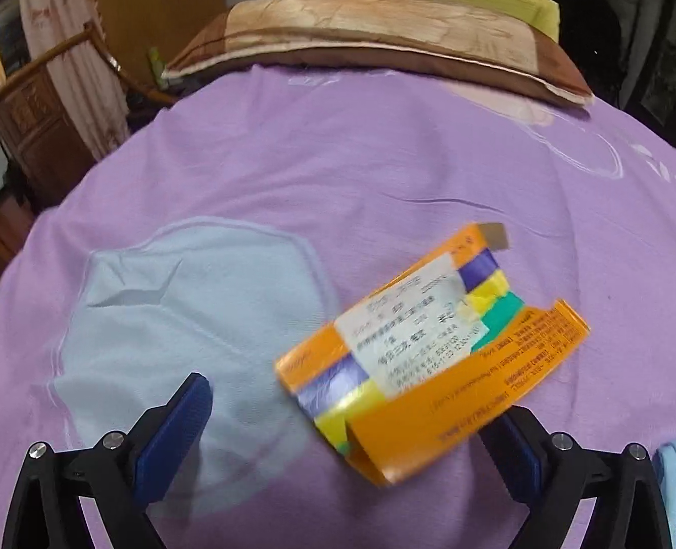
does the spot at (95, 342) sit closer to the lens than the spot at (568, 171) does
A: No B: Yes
B
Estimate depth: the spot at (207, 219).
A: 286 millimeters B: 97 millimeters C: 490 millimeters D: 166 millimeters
D
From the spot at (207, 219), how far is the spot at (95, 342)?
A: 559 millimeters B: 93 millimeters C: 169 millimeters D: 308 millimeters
B
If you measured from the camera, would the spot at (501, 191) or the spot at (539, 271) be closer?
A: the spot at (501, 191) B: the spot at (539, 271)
B
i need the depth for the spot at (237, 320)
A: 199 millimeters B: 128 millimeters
B
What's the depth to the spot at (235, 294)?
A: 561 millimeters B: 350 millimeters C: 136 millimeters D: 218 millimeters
C
